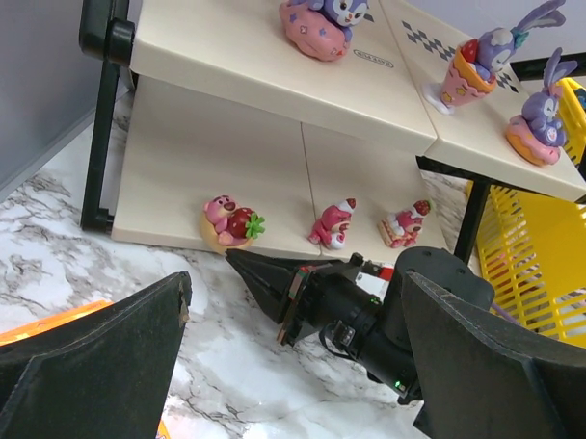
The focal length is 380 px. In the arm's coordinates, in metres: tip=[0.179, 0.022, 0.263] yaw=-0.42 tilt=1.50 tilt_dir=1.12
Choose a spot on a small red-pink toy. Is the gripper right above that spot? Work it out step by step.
Small red-pink toy: at (329, 230)
Where the gripper would land: (174, 403)
Error right in the image ~ 0.128 m
Error up in the image ~ 0.193 m
Image right, in the arm's axes = (cos(yaw), sin(yaw)) = (cos(-0.42), sin(-0.42)) = (0.913, -0.408)
Image up, in the arm's axes = (-sin(yaw), cos(yaw)) = (0.408, 0.913)
Move = error right * image right + error up * image up = 0.128 * (0.913, -0.408) + 0.193 * (0.408, 0.913) = (0.196, 0.124) m
Target = tip + move = (0.179, 0.022) + (0.196, 0.124) = (0.375, 0.146) m
Length of the move = sqrt(0.196**2 + 0.124**2) = 0.232 m
Lined up (within 0.02 m)? 0.232 >= 0.02, so no
